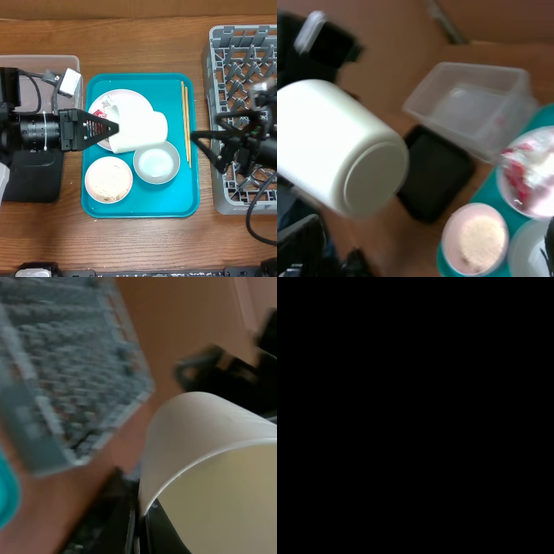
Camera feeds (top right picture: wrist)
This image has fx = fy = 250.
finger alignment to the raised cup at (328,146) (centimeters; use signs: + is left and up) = (+6.5, +0.3)
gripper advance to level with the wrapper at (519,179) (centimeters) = 29.7
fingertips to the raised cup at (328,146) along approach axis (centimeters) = 6.4
